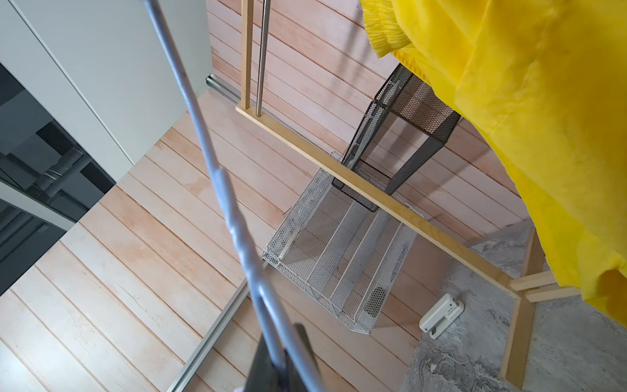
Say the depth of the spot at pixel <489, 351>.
56 cm.
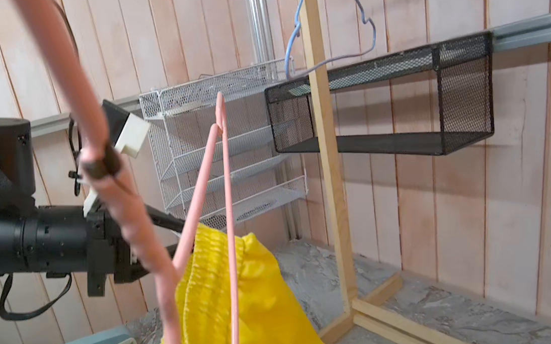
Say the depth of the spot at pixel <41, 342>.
60 cm.
